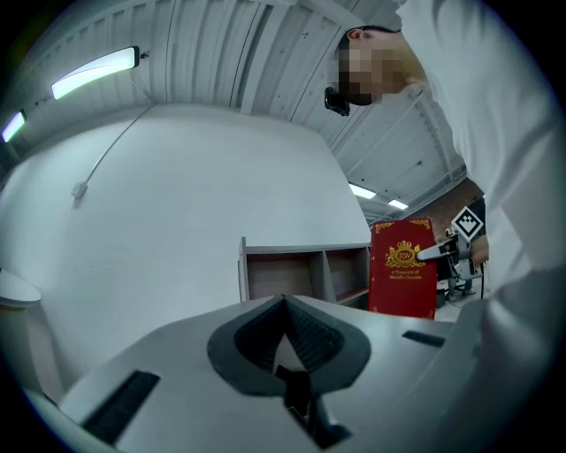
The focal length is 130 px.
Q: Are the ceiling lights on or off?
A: The ceiling lights are on.
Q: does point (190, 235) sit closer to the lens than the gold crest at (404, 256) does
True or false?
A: False.
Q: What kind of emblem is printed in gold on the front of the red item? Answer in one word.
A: Crest
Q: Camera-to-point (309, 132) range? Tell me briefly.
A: Roughly 1443 millimeters from the viewpoint.
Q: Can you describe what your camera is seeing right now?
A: A person in a white top and a head-mounted device leans over a pale surface, with a red and gold book held by a gripper tool, an open shelf unit and a white wall behind.
